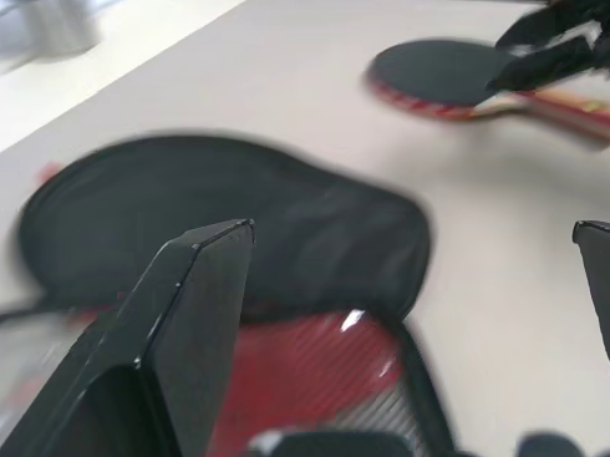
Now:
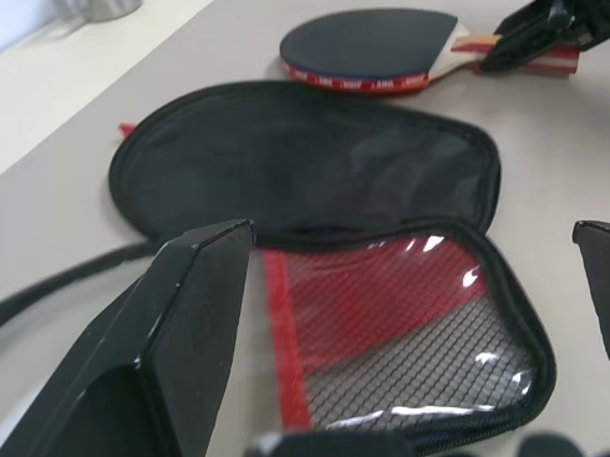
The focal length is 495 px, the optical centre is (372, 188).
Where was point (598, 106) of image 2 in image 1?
[536, 183]
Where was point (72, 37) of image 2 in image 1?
[15, 73]
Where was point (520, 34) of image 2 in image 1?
moved
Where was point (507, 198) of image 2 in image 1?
[437, 275]
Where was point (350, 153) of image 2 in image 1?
[280, 216]
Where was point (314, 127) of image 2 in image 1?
[248, 185]
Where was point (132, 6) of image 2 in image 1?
[86, 45]
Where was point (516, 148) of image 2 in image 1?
[451, 221]
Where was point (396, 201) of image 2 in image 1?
[320, 271]
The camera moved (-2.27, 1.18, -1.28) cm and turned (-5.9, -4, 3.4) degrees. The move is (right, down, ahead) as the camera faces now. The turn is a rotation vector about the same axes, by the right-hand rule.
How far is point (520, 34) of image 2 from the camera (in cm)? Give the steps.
In image 1: it moved, so can't triangulate
Depth ≈ 38.1 cm
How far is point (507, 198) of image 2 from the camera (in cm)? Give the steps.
In image 1: (437, 275)
Lens distortion: small
Corrected for the turn = (437, 275) rotated by (5.9, 4, -3.4) degrees = (475, 219)
Parallax in x = 475 - 507 = -32 px
Pixels from centre = 475 - 372 = 103 px
Depth = (focal length * move right - pixels from centre * move ahead) / parallax = (495 * (-2.27) - 103 * (-1.28)) / (-32) = (-1123.65 - (-131.84)) / (-32) = -991.81 / (-32) = 31.0 cm
